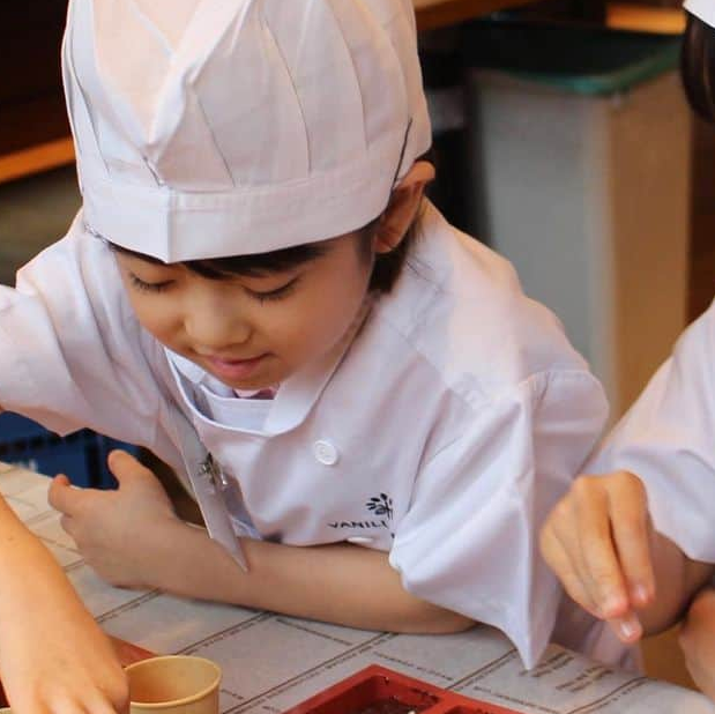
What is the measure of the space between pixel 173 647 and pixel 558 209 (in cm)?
204

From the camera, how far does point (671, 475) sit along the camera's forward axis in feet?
4.65

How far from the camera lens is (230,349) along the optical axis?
1244 millimetres

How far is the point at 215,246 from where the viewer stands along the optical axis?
1191 mm

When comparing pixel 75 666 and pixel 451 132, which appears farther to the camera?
pixel 451 132

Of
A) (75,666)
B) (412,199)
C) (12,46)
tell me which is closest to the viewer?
(75,666)

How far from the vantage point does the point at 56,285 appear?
1.45m

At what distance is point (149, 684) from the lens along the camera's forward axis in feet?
3.94

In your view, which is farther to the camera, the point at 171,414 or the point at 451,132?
the point at 451,132

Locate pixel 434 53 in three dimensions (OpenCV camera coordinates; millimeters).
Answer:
(136, -532, 3242)

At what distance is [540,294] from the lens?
3.32 metres

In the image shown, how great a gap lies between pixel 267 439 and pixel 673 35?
2.06 meters

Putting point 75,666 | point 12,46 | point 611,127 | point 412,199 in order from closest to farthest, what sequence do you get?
point 75,666
point 412,199
point 611,127
point 12,46

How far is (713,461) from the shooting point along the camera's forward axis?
4.62 ft

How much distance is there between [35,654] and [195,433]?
468 mm

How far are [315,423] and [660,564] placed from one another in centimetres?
28

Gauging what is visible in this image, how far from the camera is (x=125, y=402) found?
1.52 metres

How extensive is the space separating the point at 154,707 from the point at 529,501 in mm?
345

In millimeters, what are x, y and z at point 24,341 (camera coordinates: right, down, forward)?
(-259, -12, 1430)

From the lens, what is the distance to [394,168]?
49.2 inches

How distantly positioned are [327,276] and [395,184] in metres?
0.08

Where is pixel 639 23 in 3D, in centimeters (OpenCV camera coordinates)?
(76, -90, 502)

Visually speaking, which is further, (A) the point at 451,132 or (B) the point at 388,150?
(A) the point at 451,132
